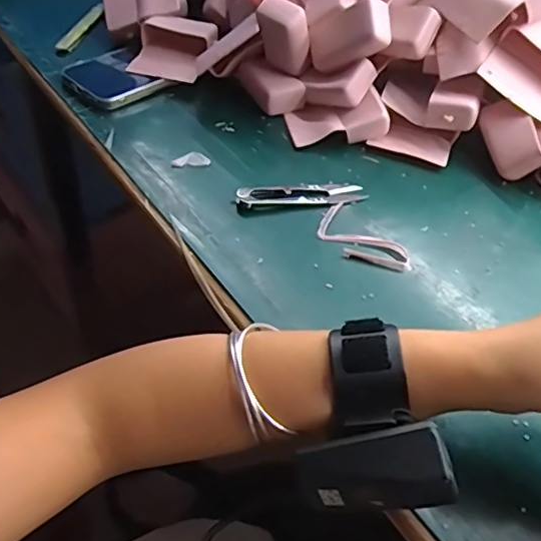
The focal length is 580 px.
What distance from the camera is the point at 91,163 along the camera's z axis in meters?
0.90

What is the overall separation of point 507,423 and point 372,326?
10.7 centimetres

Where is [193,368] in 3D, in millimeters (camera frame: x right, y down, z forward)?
(-40, 50, 301)

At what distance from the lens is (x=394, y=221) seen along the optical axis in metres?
0.45

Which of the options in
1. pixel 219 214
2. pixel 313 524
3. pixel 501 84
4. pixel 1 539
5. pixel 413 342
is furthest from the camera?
pixel 313 524

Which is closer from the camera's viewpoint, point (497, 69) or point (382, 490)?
point (382, 490)

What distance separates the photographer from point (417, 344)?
0.29m

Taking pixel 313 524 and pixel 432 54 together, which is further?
pixel 313 524

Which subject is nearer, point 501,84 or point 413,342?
point 413,342

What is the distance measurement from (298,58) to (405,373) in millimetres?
333

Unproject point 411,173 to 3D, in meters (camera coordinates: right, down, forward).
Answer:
(0.119, -0.082, 0.495)

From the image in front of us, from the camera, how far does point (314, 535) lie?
0.72 meters

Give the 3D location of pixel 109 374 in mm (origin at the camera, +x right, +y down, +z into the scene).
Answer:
(-84, 54, 301)

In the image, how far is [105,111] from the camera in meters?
0.50

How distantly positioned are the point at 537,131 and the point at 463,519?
0.32 metres

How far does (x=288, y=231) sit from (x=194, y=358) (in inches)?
6.09

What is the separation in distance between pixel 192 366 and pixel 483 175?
0.33 meters

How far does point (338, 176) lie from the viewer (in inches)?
18.99

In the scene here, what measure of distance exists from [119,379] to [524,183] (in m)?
0.38

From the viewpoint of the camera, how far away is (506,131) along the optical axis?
1.611 feet

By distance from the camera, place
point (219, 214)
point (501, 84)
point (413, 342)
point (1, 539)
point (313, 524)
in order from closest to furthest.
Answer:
point (1, 539), point (413, 342), point (219, 214), point (501, 84), point (313, 524)

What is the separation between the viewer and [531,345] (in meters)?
0.28

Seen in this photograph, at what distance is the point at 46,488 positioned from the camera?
269mm
